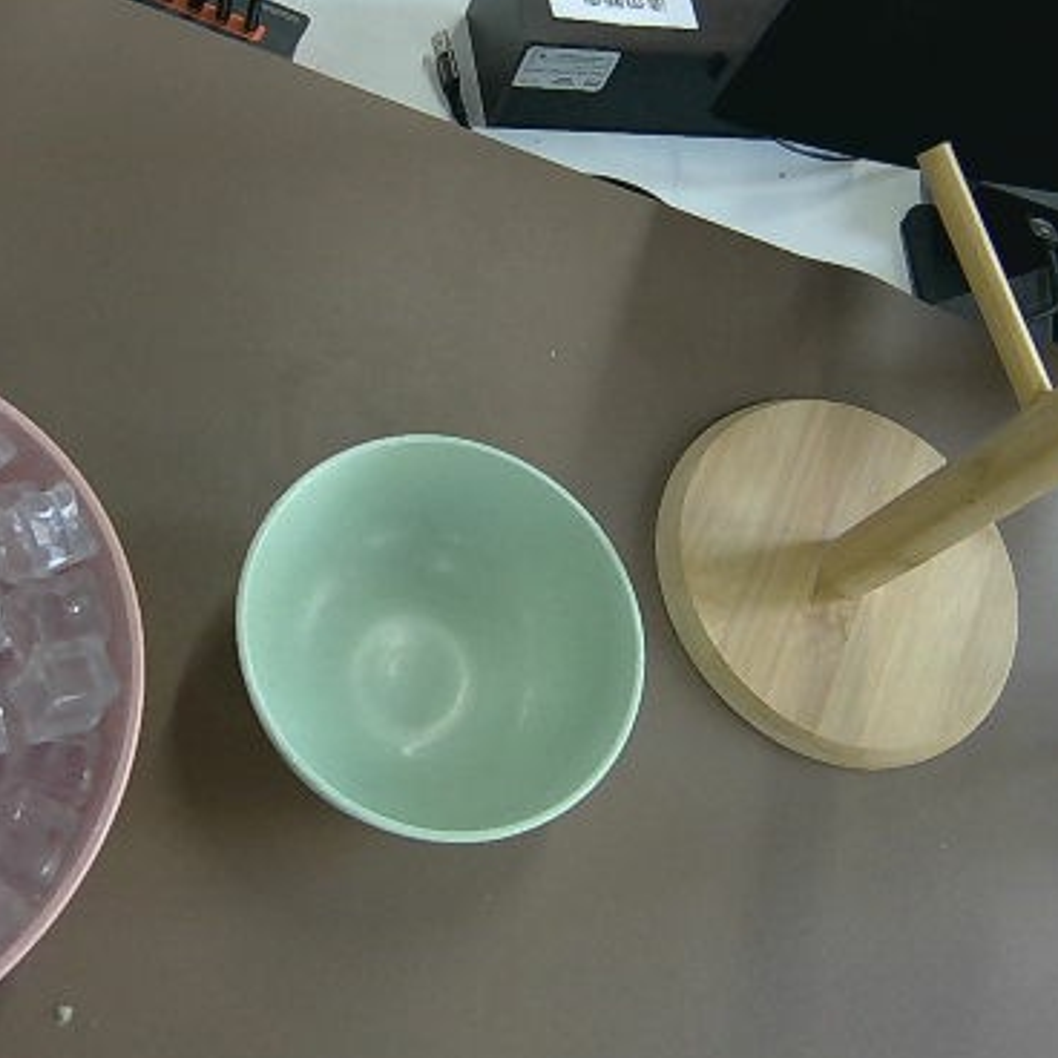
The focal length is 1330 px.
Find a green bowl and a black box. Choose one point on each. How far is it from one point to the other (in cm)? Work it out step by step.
Green bowl: pixel (435, 608), depth ≈ 47.0 cm
Black box: pixel (576, 70), depth ≈ 68.5 cm
Gap in the image plane ≈ 26.6 cm
Depth gap = 68.5 - 47.0 = 21.5 cm
Total distance = √(gap in the image plane² + depth gap²) = √(26.6² + 21.5²) = 34.2 cm
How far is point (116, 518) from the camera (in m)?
0.476
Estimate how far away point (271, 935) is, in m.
0.429
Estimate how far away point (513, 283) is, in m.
0.555
